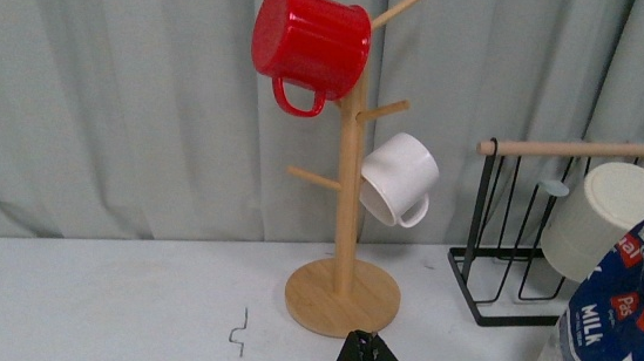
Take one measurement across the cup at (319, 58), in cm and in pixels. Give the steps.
Actual span ≈ 9.0 cm
Opposite edges: (253, 37), (361, 71)
Apparent span = √((361 - 253)² + (71 - 37)²) = 113 px
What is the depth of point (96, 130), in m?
0.510
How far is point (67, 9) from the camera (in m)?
0.436
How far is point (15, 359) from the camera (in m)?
0.442
